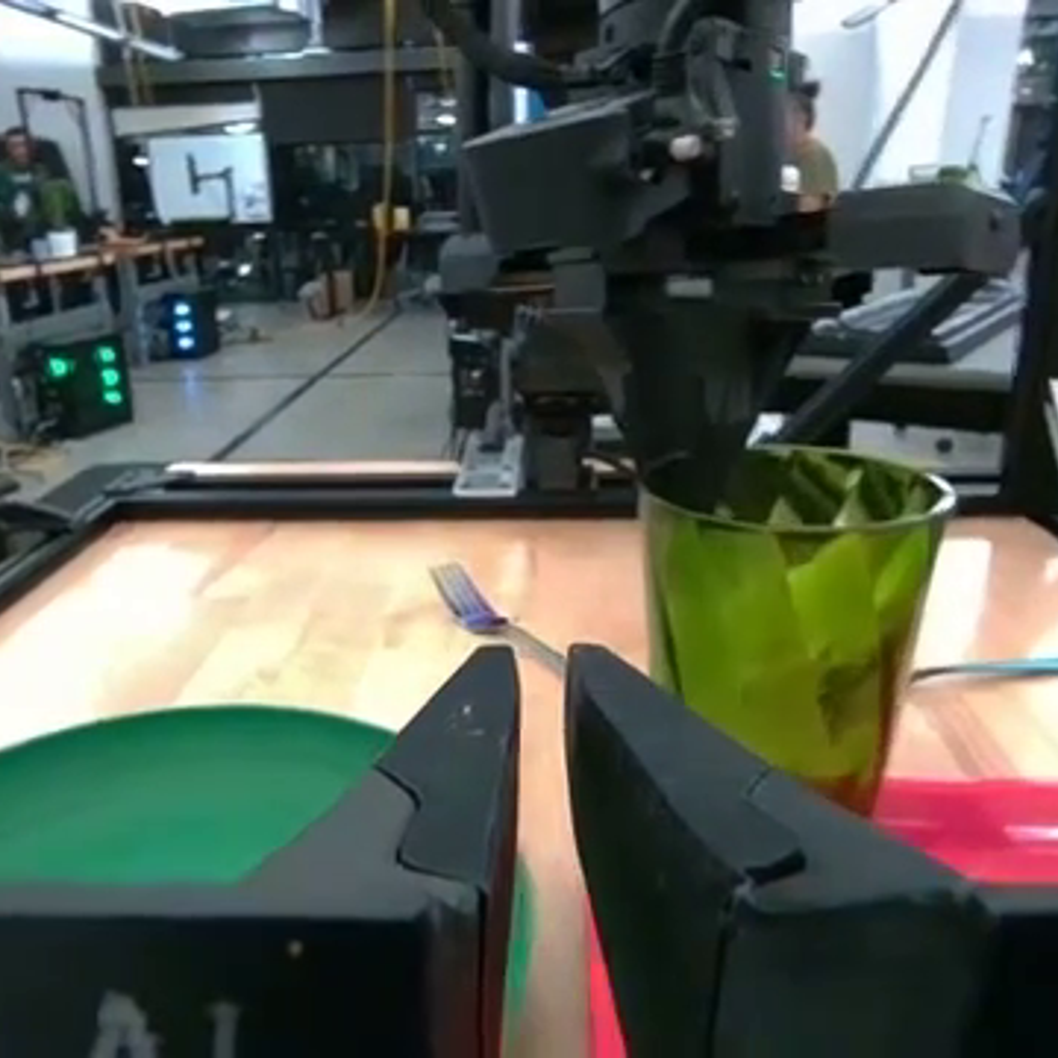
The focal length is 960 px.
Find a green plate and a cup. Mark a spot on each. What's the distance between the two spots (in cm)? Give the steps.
Green plate: at (224, 774), depth ≈ 39.5 cm
Cup: at (786, 562), depth ≈ 25.1 cm
Difference in the image plane ≈ 20.5 cm
Depth difference = 39.5 - 25.1 = 14.4 cm
Straight-line distance = √(difference in the image plane² + depth difference²) = √(20.5² + 14.4²) = 25.1 cm
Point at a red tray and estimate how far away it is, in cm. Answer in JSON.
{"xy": [1015, 833], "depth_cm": 36.0}
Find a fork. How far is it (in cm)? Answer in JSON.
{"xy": [471, 612], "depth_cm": 58.8}
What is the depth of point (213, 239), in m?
5.166
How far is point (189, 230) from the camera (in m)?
5.140
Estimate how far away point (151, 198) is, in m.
5.142
